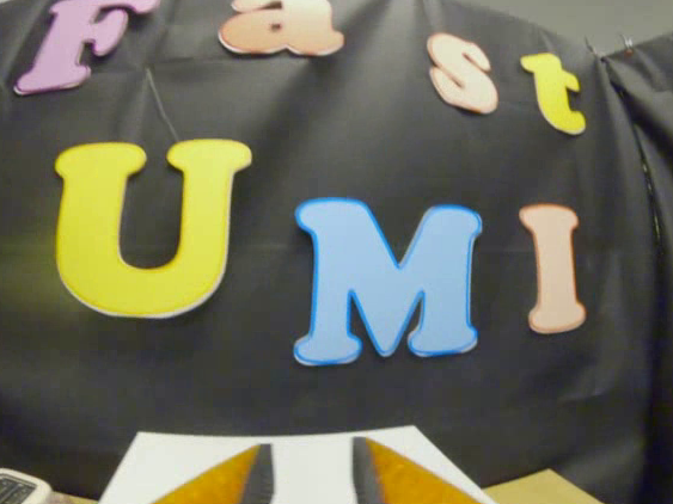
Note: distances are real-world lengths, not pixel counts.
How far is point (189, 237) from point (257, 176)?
0.536ft

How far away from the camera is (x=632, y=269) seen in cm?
76.8

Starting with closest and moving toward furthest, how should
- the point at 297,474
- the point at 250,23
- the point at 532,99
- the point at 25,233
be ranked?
the point at 297,474 → the point at 25,233 → the point at 250,23 → the point at 532,99

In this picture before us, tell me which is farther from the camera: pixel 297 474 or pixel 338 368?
pixel 338 368

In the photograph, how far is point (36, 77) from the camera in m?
0.53

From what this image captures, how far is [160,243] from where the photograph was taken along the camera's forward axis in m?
0.57

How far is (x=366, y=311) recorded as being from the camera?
647mm

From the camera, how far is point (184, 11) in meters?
0.62

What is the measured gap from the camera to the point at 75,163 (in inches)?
21.19

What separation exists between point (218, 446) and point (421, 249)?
0.50 meters

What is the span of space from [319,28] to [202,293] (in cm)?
64.4

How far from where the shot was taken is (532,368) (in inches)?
27.91

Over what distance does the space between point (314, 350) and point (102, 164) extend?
519mm

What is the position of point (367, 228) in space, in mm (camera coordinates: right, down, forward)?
(54, -46, 661)

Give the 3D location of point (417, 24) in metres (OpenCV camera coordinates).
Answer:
(0.201, -0.607, 0.735)

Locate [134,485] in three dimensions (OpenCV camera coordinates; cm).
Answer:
(-22.9, 30.6, 31.7)

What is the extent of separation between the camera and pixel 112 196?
55.1cm

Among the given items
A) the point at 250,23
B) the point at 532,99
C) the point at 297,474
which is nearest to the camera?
the point at 297,474

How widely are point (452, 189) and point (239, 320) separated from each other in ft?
1.57

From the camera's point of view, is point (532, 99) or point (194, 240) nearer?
point (194, 240)

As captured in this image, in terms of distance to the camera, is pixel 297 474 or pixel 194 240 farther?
pixel 194 240

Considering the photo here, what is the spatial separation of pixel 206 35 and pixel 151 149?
1.011 ft

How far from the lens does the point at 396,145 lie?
2.265 feet
